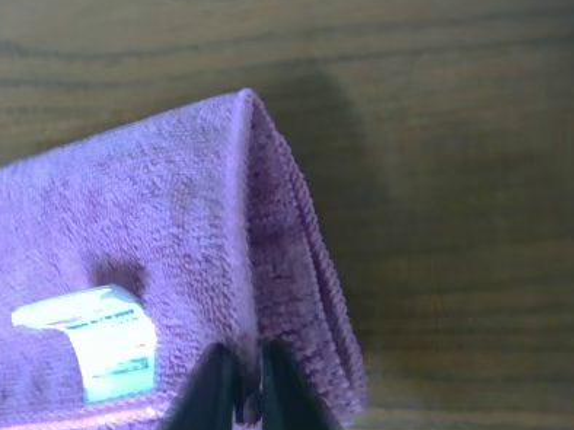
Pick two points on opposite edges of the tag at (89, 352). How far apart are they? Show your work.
Actual span ≈ 3.2 cm
Endpoints: (76, 293), (101, 400)
Span in pixels = √((101 − 76)² + (400 − 293)²) = 110 px
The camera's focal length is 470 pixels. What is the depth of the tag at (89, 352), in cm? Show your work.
Distance from the camera = focal length × actual span / span in pixels = 470 × 3.2 / 110 = 13.7 cm
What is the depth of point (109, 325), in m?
0.139
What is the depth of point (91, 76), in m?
0.185
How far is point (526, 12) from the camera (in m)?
0.143
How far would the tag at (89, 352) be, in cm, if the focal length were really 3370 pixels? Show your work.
Distance from the camera = focal length × actual span / span in pixels = 3370 × 3.2 / 110 = 98.0 cm
